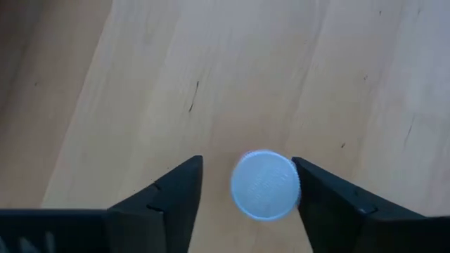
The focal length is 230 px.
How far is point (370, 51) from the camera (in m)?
0.15
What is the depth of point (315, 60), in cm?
14.8
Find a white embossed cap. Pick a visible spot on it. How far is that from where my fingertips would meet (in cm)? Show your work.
Where the fingertips would meet: at (248, 168), depth ≈ 11.0 cm
White embossed cap: at (266, 192), depth ≈ 8.7 cm
Ahead = object depth - fingertip depth = 8.7 - 11.0 = -2.3 cm
Right of the fingertips ≈ 0.5 cm
Down from the fingertips ≈ 0.6 cm
Straight-line distance = sqrt(ahead^2 + right^2 + down^2) = sqrt((-2.3)^2 + 0.5^2 + 0.6^2) = 2.4 cm
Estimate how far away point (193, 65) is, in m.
0.15
